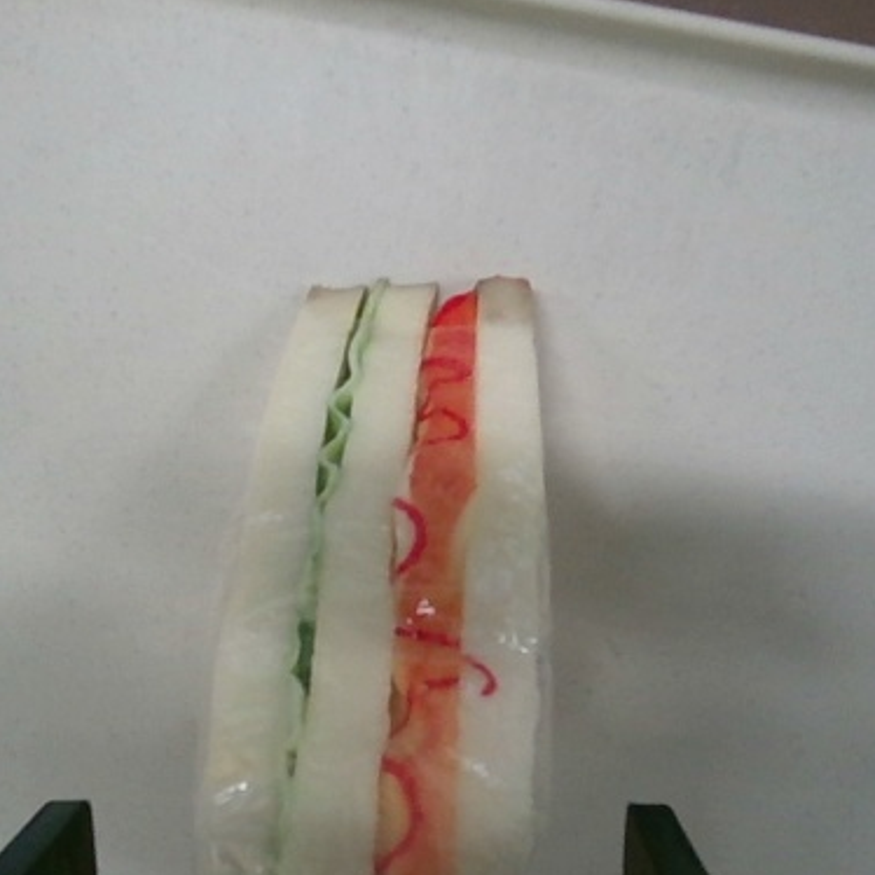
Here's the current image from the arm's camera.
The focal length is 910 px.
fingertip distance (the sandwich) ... 4.6 cm.
